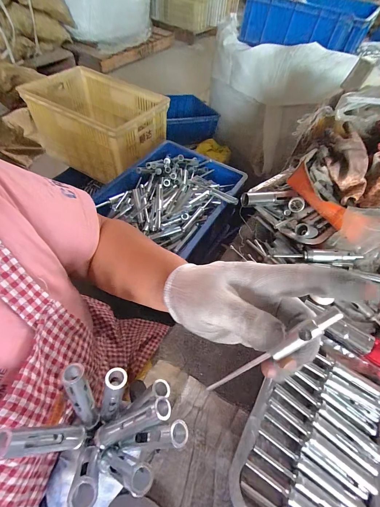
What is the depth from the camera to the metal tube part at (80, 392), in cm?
22.0
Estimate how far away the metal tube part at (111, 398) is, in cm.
22.8
